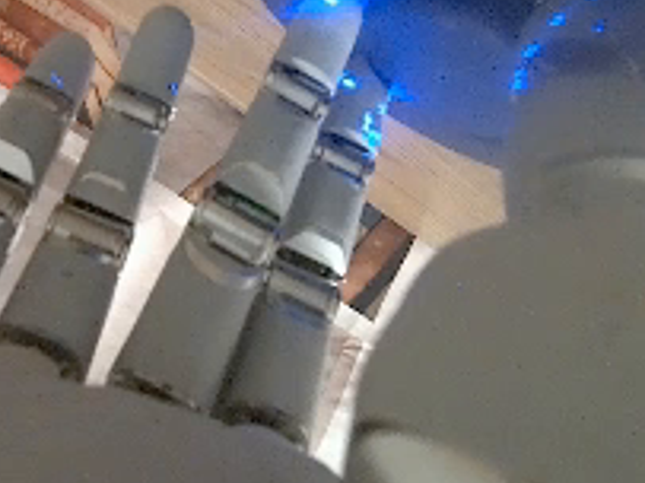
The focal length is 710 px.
From where the picture was taken, the point at (x=344, y=312) is about 56.7 centimeters away.
The point at (x=103, y=61) and the point at (x=433, y=214) are 26.5 centimeters apart.
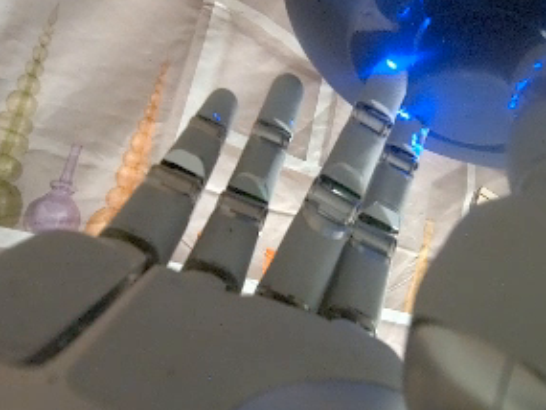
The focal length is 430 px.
From where the picture was taken, the point at (x=202, y=68) is about 51.5 centimeters away.
The point at (x=409, y=282) and the point at (x=35, y=133) are 53.4 centimeters apart.
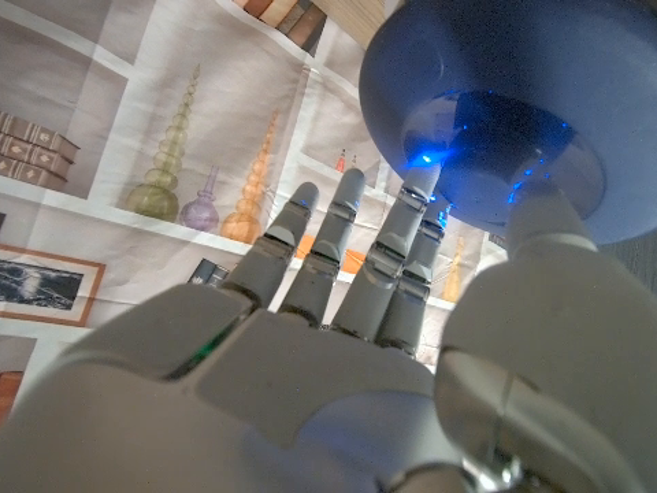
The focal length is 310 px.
From where the picture was taken, the point at (x=58, y=280) is about 40.2 centimeters away.
The point at (x=34, y=71) and the point at (x=164, y=141) are 12.5 centimeters apart.
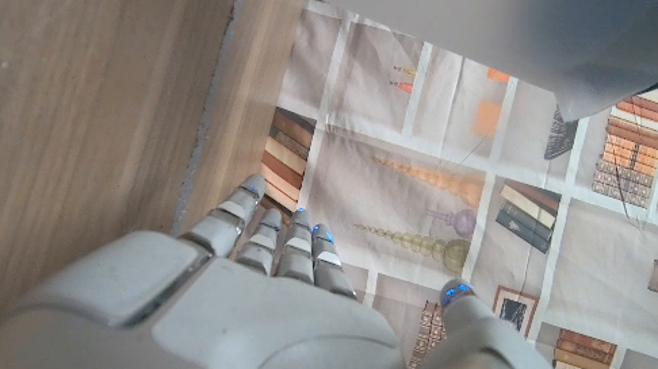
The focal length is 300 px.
From where the picture was taken, the point at (x=83, y=238) is about 15.1 centimeters away.
The point at (x=259, y=169) and the point at (x=83, y=238) are 37.1 centimeters apart.
